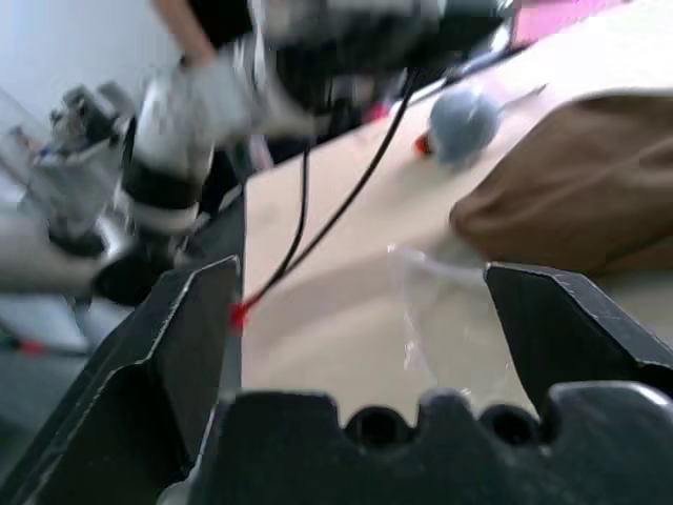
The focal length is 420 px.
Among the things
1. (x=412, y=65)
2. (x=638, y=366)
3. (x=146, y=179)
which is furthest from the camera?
(x=146, y=179)

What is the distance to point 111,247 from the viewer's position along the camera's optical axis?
34.3cm

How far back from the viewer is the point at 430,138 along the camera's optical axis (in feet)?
1.562

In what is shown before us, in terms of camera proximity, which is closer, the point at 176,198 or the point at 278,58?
the point at 278,58

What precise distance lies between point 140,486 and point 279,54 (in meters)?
0.220

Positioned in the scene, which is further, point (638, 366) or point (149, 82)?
point (149, 82)

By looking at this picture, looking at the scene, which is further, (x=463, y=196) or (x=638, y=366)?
(x=463, y=196)

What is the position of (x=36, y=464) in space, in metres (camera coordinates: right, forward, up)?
(-0.035, 0.049, -0.025)

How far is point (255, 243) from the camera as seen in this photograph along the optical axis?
0.506m

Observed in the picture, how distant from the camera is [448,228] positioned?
1.217 ft

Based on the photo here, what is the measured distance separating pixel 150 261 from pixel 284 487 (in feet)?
1.143

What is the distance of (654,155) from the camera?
270 mm

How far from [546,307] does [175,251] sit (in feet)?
1.117

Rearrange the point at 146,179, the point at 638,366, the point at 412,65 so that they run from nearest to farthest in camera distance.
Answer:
the point at 638,366, the point at 412,65, the point at 146,179

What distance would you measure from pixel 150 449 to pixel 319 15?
8.00 inches

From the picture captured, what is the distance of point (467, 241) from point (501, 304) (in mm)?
248

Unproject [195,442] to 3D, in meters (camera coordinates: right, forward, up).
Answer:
(-0.024, 0.071, -0.033)

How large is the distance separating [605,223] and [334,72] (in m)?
0.189

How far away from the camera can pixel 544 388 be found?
78mm

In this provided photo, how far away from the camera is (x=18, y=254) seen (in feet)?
0.993

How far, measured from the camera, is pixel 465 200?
0.360m

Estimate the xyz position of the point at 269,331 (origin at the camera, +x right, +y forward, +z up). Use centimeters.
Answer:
(-5.5, 37.1, -7.0)

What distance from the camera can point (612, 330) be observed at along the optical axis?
0.206ft
